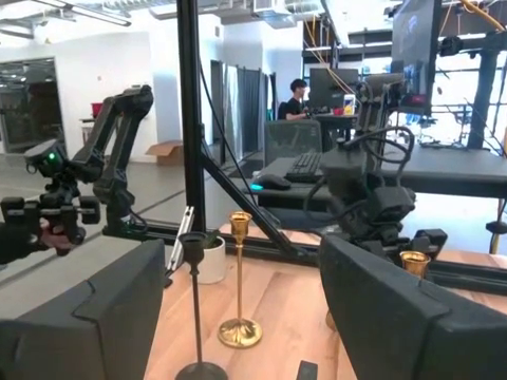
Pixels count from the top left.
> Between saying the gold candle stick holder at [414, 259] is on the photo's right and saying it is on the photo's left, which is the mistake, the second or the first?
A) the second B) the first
A) the second
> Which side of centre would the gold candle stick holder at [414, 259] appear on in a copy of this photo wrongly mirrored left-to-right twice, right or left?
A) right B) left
A) right
